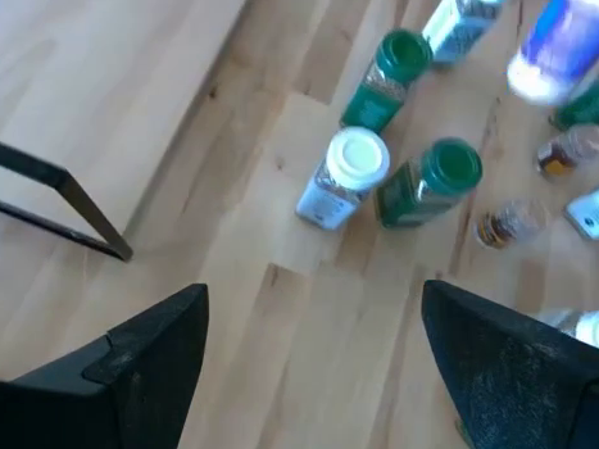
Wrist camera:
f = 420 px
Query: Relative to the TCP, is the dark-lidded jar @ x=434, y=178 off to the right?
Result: yes
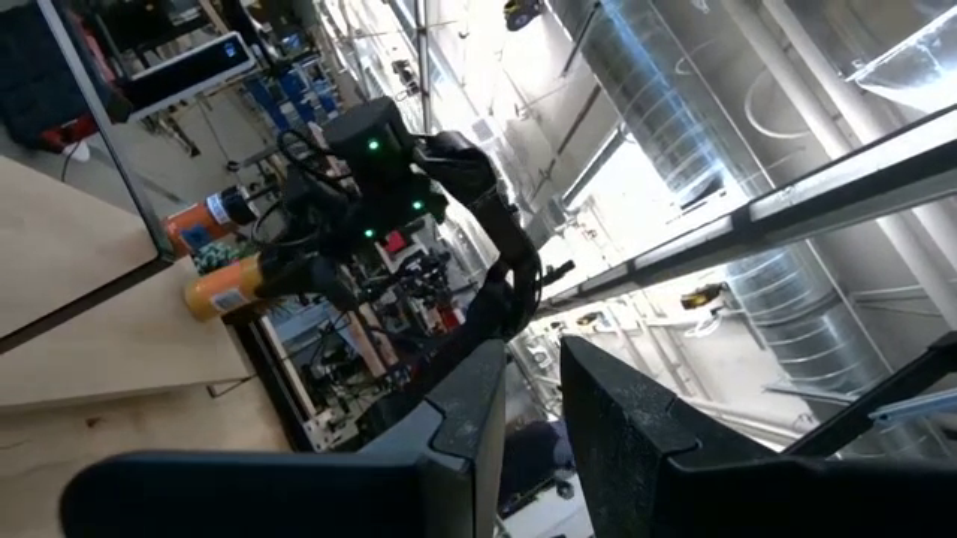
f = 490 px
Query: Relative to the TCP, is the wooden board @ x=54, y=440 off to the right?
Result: no
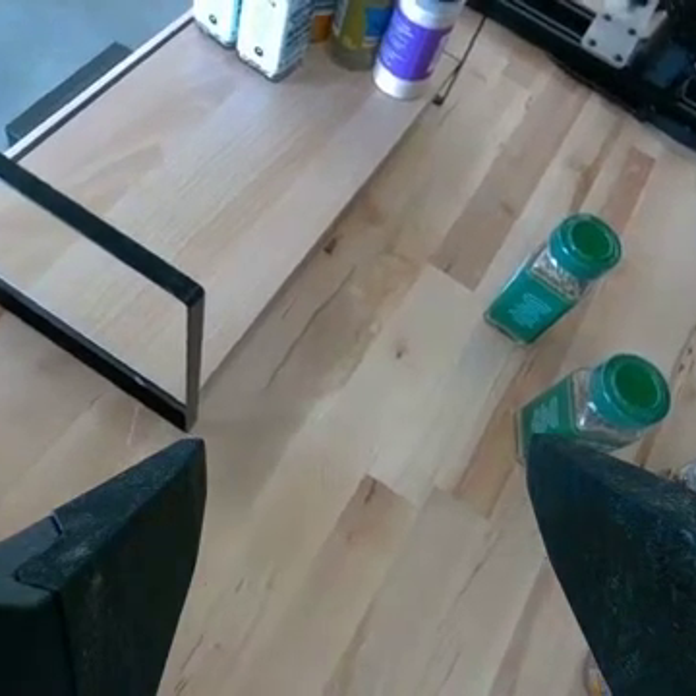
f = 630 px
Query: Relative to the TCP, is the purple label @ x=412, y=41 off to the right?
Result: yes
